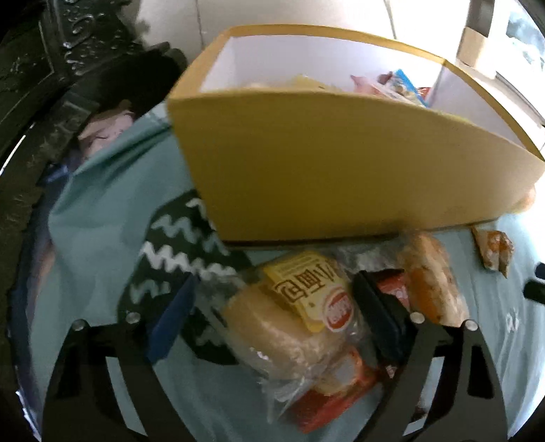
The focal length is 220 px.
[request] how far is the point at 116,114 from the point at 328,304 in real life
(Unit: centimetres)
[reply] 37.2
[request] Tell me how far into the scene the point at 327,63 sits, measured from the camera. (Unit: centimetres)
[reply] 22.1
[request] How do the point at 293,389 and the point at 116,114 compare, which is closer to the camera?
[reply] point at 293,389
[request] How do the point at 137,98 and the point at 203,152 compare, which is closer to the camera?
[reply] point at 203,152
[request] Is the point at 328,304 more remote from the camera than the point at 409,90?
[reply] No.
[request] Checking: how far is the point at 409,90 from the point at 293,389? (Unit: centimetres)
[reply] 33.3
